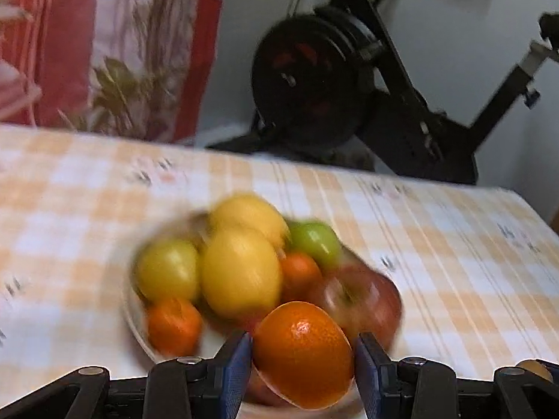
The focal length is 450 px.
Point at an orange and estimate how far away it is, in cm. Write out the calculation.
Pixel: (301, 349)
Opposite edges: (266, 316), (341, 397)
Size in pixels = √((341 - 266)² + (397 - 316)²) = 110 px
Actual size ≈ 3.8 cm
Distance from the camera = focal length × actual size / size in pixels = 450 × 3.8 / 110 = 15.5 cm
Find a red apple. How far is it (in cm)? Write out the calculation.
Pixel: (357, 295)
Opposite edges: (331, 272), (395, 335)
Size in pixels = √((395 - 331)² + (335 - 272)²) = 90 px
Actual size ≈ 5.9 cm
Distance from the camera = focal length × actual size / size in pixels = 450 × 5.9 / 90 = 29.5 cm
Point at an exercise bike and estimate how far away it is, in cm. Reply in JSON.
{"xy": [317, 98], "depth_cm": 139.7}
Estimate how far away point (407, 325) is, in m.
0.36
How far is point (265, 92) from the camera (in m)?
1.52
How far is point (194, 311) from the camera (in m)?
0.28
